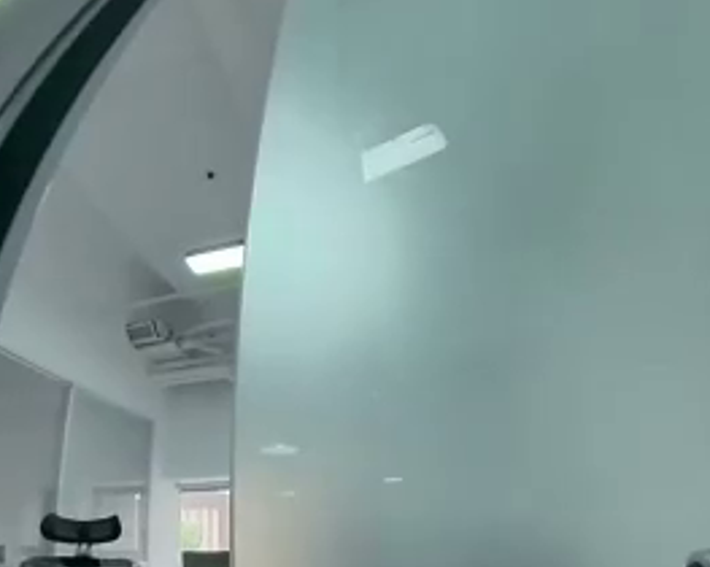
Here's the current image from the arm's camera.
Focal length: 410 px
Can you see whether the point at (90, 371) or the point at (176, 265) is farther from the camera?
the point at (176, 265)
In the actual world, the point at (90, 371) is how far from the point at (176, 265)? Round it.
roughly 4 feet
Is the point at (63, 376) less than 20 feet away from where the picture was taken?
yes
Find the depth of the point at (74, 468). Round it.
roughly 9 feet
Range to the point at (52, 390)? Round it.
roughly 10 feet
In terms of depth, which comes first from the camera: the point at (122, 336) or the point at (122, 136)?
the point at (122, 136)
